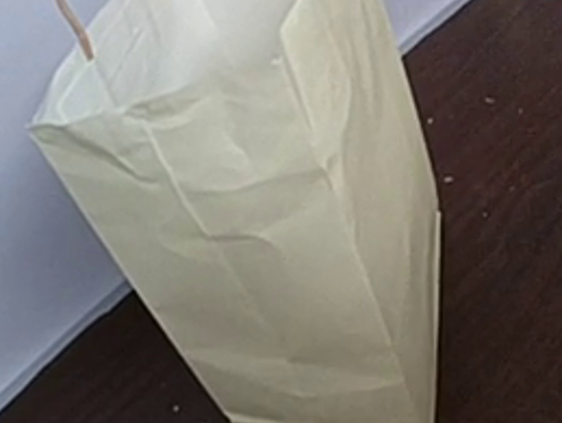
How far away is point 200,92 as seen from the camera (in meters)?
0.251

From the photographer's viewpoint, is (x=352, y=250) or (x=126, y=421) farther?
(x=126, y=421)

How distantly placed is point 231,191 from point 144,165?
3.4 cm

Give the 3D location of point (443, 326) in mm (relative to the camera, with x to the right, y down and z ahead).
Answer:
(109, 75, 476)

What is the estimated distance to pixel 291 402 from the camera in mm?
372

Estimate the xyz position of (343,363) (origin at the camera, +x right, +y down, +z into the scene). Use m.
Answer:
(0.030, 0.072, 0.343)

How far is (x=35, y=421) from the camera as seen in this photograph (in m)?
0.529

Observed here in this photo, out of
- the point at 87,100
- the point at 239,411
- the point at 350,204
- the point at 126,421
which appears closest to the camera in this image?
the point at 350,204

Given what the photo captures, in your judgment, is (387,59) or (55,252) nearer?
(387,59)

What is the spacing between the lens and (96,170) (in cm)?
27.8

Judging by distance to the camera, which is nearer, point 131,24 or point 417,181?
point 131,24

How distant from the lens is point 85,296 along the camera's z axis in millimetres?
620

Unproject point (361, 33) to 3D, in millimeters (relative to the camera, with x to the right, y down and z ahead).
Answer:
(40, -89, 356)

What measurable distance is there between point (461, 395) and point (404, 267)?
0.366 ft

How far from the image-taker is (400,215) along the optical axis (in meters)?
0.383

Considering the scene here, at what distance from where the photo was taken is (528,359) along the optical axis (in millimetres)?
435

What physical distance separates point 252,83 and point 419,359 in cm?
21.1

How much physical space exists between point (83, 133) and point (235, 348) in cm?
13.9

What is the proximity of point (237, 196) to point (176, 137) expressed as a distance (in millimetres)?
33

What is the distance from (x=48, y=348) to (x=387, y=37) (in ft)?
1.230

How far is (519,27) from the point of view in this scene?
2.401 ft

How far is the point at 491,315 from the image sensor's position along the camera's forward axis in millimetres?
470

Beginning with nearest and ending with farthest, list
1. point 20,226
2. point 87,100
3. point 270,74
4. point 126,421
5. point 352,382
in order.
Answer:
1. point 270,74
2. point 87,100
3. point 352,382
4. point 126,421
5. point 20,226
